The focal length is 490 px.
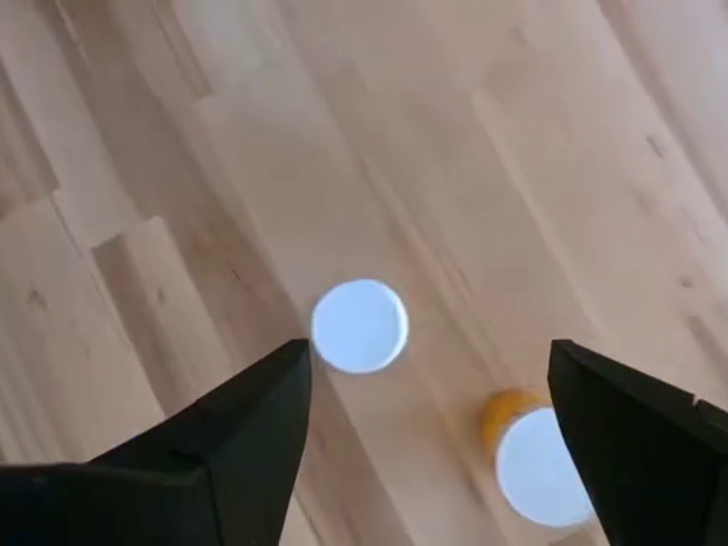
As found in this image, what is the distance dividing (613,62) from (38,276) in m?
0.339

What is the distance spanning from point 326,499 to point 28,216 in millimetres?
228

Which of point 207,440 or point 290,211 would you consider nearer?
point 207,440

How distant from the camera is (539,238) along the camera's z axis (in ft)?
0.843

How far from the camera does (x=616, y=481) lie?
7.8 centimetres

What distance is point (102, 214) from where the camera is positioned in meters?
0.279

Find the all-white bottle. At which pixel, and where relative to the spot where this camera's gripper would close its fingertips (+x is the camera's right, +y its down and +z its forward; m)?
(358, 328), offset (-0.018, 0.003, 0.083)

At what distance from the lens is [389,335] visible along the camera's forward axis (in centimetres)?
19.1

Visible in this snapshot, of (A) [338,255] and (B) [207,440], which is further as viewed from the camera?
(A) [338,255]

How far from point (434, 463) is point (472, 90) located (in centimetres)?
20.1

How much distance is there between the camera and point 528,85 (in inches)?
10.41

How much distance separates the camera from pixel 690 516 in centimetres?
6.2

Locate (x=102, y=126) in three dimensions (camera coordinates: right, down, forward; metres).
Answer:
(-0.148, -0.083, 0.284)

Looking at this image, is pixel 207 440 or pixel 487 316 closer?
pixel 207 440

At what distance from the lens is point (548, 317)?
25.3 cm

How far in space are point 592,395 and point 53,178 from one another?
0.302m

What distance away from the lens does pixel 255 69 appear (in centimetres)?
27.9

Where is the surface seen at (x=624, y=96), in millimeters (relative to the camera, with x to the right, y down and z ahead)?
(142, -97, 259)
